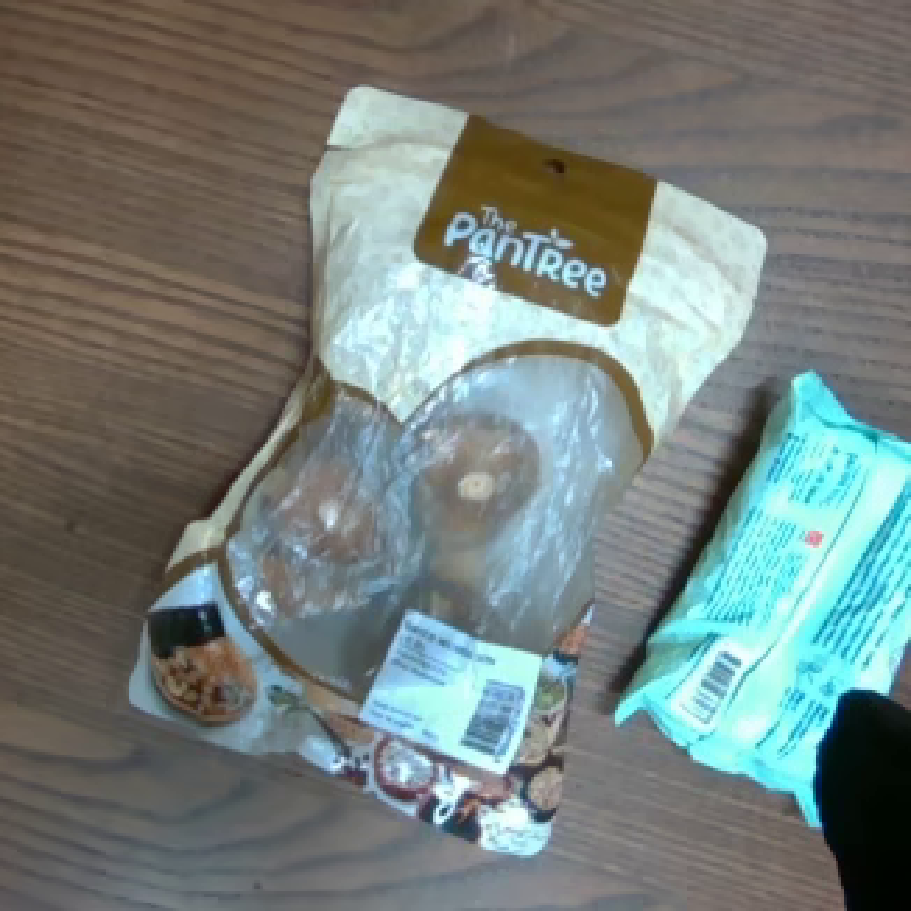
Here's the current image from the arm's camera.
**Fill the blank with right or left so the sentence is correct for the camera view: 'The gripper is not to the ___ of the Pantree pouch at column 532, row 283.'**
right

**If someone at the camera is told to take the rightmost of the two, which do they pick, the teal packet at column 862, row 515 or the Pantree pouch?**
the teal packet

